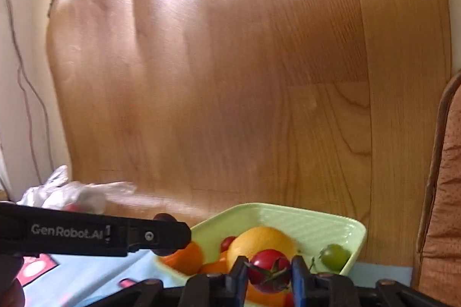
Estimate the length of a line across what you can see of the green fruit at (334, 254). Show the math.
Actual span ≈ 2.8 cm
Opposite edges: (326, 267), (341, 246)
Apparent span = √((341 − 326)² + (267 − 246)²) = 26 px
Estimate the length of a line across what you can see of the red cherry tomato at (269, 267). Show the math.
Actual span ≈ 2.2 cm
Opposite edges: (269, 249), (269, 293)
Apparent span = 293 − 249 = 44 px
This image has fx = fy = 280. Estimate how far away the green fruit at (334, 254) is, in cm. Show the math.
Distance from the camera = focal length × actual span / apparent span = 280 × 2.8 / 26 = 30.2 cm
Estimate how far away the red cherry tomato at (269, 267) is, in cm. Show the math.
Distance from the camera = focal length × actual span / apparent span = 280 × 2.2 / 44 = 14.0 cm
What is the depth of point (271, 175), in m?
0.36
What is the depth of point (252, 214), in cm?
36.5
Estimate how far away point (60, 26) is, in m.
0.41
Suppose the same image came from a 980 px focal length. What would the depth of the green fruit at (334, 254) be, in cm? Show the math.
Distance from the camera = focal length × actual span / apparent span = 980 × 2.8 / 26 = 105.5 cm
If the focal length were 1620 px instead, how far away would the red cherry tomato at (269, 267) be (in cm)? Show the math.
Distance from the camera = focal length × actual span / apparent span = 1620 × 2.2 / 44 = 81.0 cm
